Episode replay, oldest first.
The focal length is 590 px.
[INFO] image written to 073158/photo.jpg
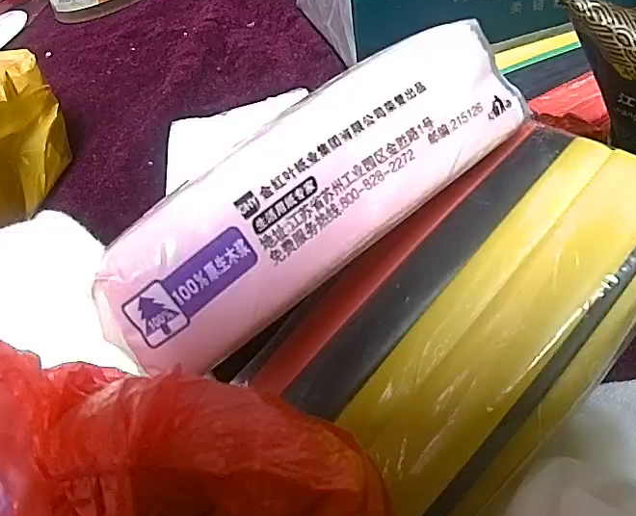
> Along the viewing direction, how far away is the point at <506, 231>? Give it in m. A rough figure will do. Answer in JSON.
{"answer_m": 0.08}
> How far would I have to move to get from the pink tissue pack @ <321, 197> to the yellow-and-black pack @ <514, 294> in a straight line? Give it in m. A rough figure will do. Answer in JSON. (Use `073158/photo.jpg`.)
{"answer_m": 0.03}
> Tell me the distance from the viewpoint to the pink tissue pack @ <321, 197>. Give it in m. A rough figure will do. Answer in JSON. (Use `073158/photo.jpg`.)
{"answer_m": 0.09}
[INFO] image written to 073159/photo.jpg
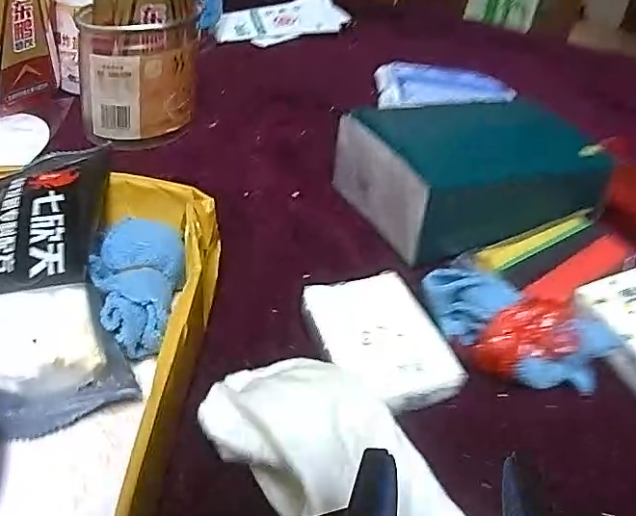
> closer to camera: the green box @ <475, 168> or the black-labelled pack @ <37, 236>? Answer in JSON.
{"answer": "black-labelled pack"}
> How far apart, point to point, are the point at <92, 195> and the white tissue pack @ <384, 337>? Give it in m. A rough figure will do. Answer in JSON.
{"answer_m": 0.14}
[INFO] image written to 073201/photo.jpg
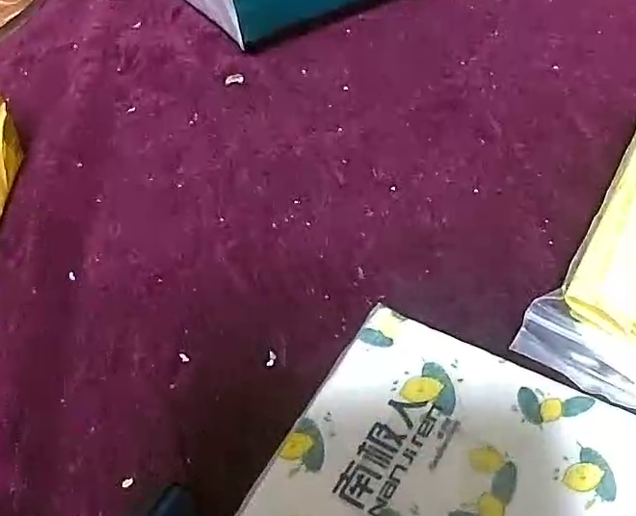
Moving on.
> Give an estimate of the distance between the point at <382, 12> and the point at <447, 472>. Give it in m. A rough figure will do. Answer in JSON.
{"answer_m": 0.19}
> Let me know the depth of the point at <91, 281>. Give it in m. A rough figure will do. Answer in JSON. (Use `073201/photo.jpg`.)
{"answer_m": 0.16}
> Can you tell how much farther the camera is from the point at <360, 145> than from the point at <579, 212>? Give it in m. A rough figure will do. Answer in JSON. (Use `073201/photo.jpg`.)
{"answer_m": 0.03}
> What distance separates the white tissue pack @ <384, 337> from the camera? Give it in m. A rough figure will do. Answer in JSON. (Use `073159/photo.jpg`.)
{"answer_m": 0.24}
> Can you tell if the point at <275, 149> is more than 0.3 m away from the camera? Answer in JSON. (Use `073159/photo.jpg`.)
{"answer": true}
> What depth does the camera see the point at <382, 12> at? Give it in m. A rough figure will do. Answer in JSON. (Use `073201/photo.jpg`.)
{"answer_m": 0.22}
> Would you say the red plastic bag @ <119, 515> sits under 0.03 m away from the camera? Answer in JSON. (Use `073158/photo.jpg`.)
{"answer": false}
